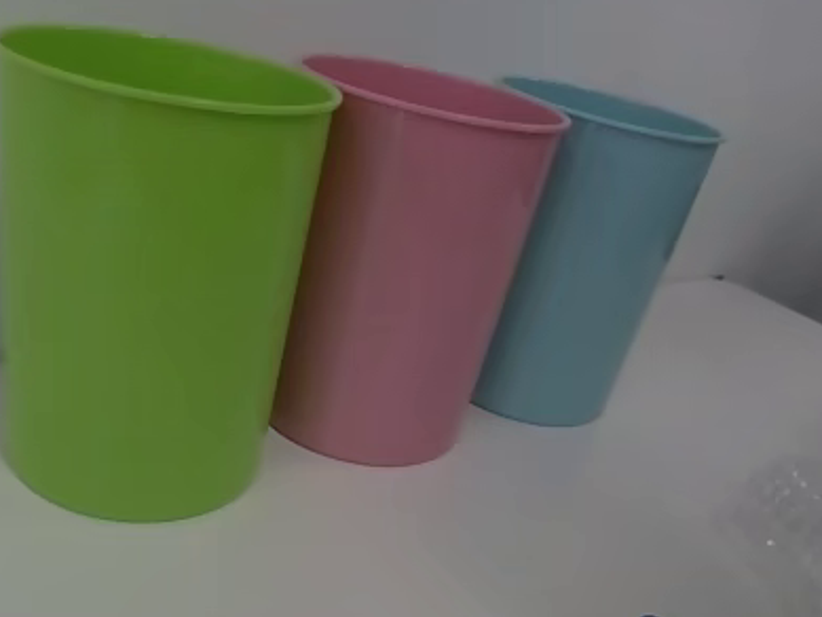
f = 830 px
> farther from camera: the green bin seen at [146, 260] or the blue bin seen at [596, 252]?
the blue bin
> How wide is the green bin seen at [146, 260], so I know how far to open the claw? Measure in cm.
around 13.6 centimeters
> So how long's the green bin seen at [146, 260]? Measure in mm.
around 251 millimeters
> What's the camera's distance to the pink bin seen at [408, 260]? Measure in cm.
around 45.0 centimeters
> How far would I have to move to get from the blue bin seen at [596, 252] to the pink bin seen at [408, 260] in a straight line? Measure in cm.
around 17.5 centimeters
